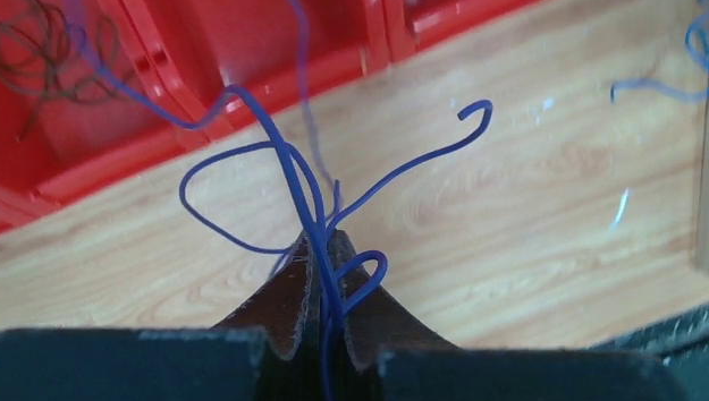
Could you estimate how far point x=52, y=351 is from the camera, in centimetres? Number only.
3.3
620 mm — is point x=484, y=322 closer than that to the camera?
Yes.
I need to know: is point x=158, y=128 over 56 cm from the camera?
No.
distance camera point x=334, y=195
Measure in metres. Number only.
0.358
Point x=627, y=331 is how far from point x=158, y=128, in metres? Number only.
0.404
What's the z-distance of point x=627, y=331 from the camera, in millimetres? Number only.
426
